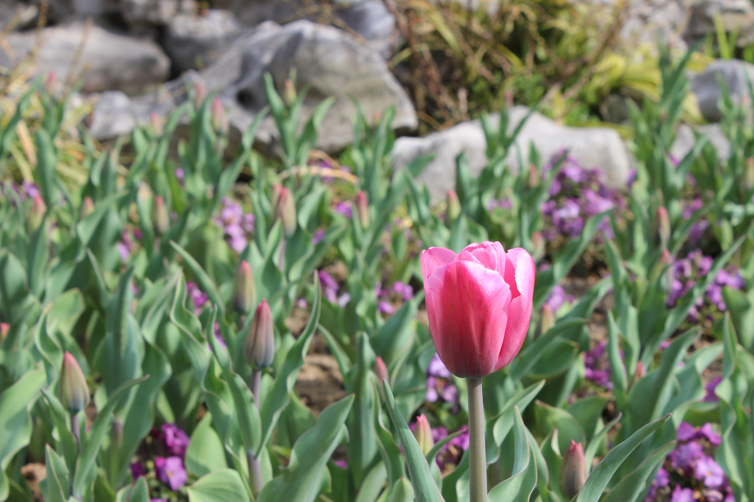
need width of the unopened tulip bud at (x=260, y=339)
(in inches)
0.8 inches.
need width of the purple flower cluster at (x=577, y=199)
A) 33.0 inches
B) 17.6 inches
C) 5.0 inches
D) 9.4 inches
C) 5.0 inches
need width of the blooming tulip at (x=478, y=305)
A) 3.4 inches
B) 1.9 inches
B) 1.9 inches
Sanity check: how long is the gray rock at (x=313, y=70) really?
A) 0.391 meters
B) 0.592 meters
B) 0.592 meters
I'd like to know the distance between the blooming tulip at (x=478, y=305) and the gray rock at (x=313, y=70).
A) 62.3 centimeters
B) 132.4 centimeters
B) 132.4 centimeters
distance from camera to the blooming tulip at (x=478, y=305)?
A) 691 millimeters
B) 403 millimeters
B) 403 millimeters
